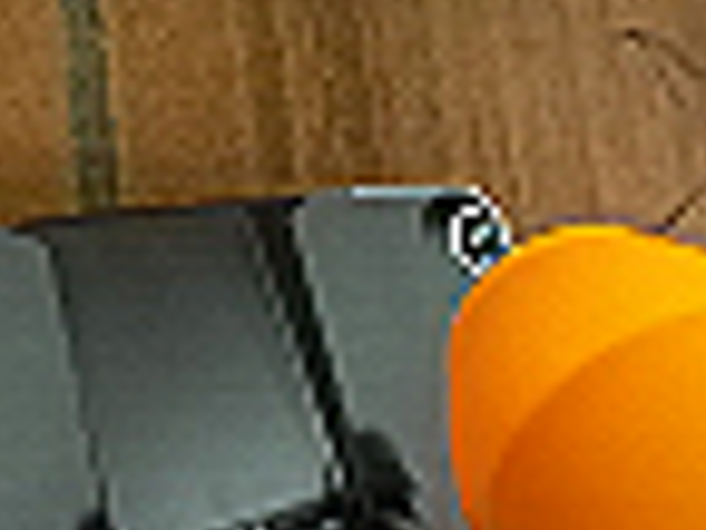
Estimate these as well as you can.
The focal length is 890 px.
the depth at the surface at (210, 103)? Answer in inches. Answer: 38.1 in
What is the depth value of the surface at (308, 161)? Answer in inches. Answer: 40.8 in
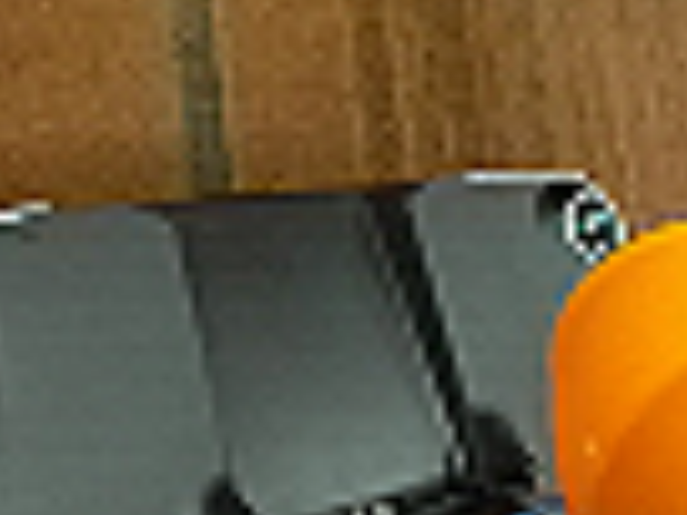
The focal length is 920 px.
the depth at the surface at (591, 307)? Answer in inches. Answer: 6.7 in
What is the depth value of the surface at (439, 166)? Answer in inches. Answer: 42.4 in
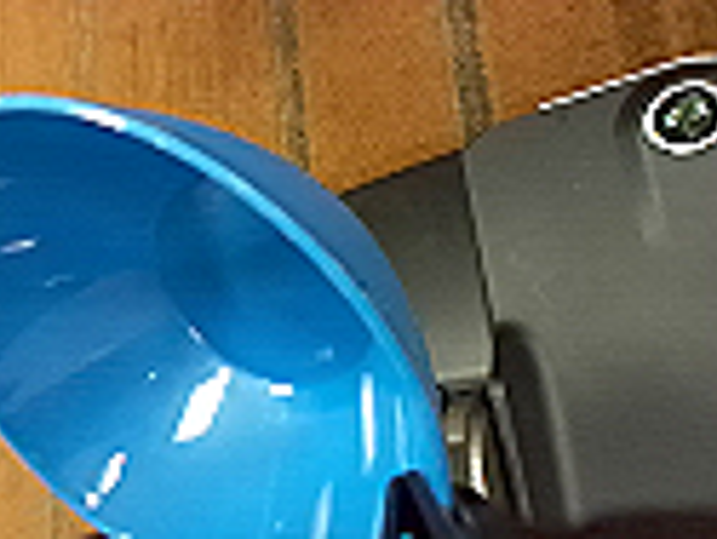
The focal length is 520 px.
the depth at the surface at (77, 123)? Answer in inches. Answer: 5.2 in
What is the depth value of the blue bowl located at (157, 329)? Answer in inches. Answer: 8.0 in
